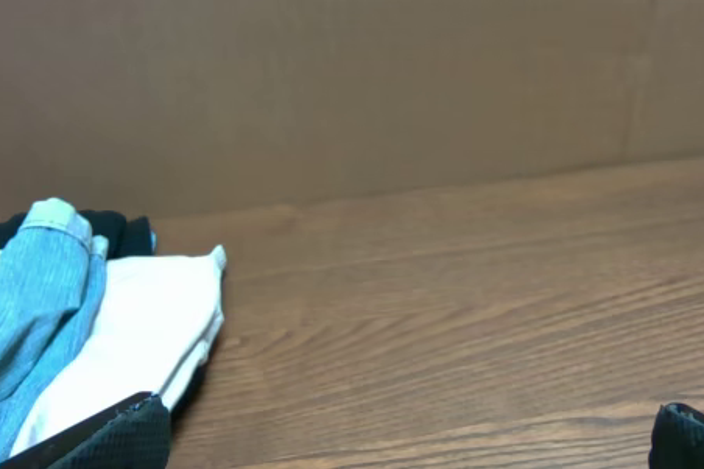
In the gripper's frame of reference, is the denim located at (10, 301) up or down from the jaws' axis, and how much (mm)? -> Down by 130 mm
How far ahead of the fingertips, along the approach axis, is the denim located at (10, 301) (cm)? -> 24.2 cm
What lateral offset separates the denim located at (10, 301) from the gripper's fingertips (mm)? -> Left by 300 mm
